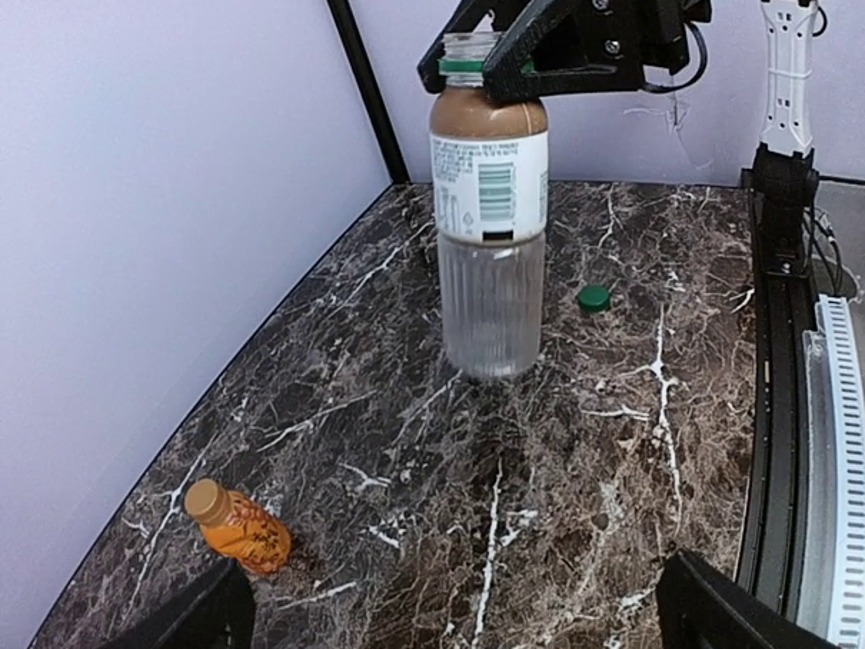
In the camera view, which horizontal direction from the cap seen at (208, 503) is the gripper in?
Right.
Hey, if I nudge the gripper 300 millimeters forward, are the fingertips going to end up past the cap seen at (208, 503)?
Yes.
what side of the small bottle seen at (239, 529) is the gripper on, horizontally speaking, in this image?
Right.
